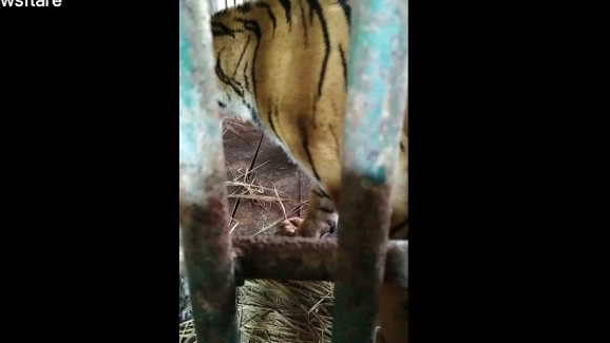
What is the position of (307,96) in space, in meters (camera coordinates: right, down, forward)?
(0.01, -0.19, 1.27)

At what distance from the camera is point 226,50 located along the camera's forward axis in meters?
1.47

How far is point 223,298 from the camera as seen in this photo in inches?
21.0

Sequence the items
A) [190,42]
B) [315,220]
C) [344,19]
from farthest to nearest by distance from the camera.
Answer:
1. [315,220]
2. [344,19]
3. [190,42]

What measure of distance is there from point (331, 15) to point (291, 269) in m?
0.82

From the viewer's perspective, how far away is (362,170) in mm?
478

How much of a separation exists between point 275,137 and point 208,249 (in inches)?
39.0

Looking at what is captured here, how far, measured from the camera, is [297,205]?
207 cm

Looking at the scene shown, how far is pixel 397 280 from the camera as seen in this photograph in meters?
0.55

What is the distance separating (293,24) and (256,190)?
0.95 m

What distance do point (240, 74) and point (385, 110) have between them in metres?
1.07

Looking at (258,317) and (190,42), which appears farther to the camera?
(258,317)

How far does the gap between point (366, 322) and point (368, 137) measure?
198 mm

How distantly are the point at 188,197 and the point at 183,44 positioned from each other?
0.49ft

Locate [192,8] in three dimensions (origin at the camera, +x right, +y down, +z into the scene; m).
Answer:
(-0.10, -0.15, 0.46)

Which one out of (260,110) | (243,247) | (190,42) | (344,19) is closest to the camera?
(190,42)

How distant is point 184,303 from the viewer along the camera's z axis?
1.03 metres

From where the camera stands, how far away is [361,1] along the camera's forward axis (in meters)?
0.45

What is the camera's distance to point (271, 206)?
2041mm

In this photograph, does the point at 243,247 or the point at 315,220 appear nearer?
the point at 243,247

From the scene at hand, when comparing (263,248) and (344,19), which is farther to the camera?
(344,19)

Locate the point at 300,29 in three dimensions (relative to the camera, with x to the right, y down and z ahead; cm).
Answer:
(-1, -37, 129)

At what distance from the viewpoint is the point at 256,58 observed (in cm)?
141
